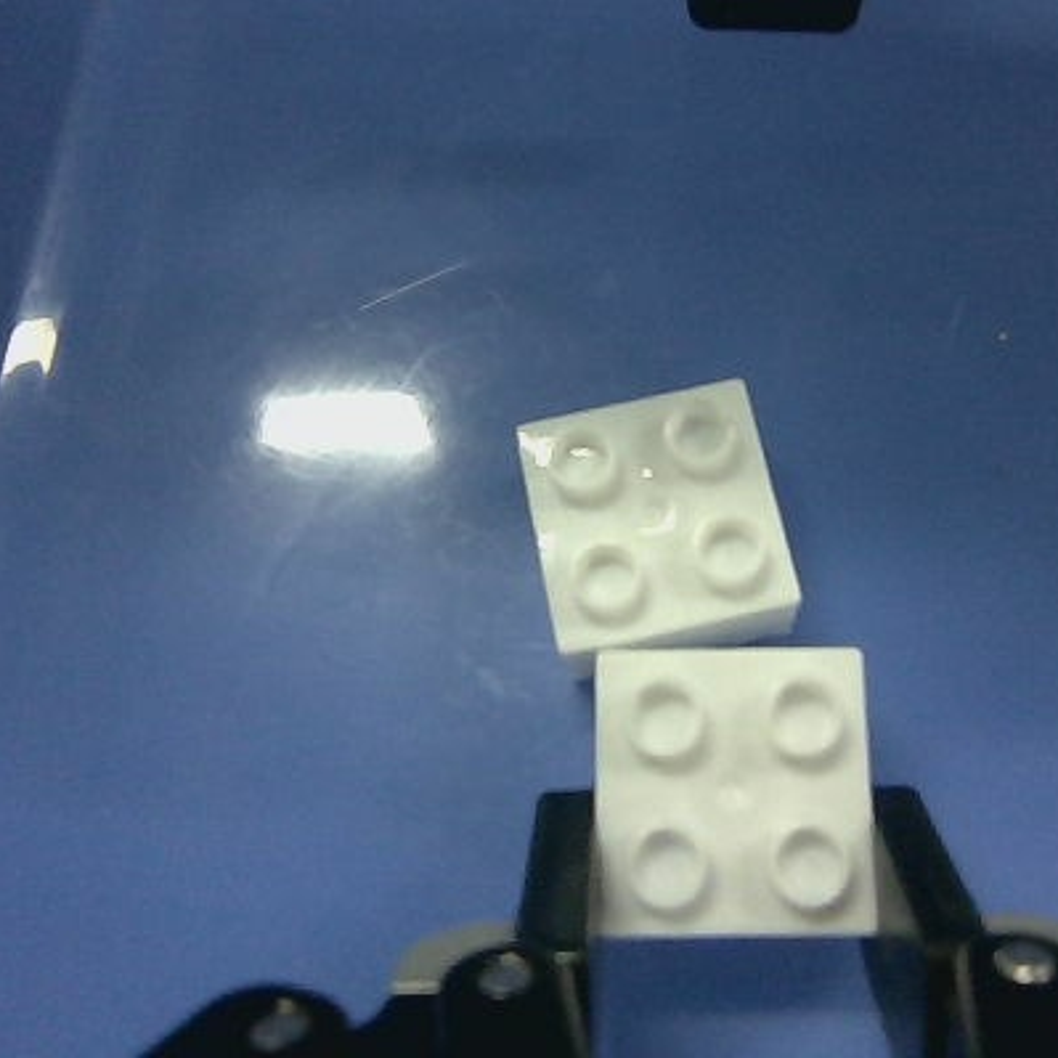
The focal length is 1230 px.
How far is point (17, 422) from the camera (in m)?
0.191
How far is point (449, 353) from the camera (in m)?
0.192
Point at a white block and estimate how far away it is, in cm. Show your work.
Position in the image: (733, 780)
Edges: (735, 650), (735, 934)
Size in the image = 934 − 650 = 284 px
Real size ≈ 3.1 cm
Depth = focal length × real size ÷ size in the image = 1230 × 3.1 ÷ 284 = 13.4 cm
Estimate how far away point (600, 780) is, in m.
0.143
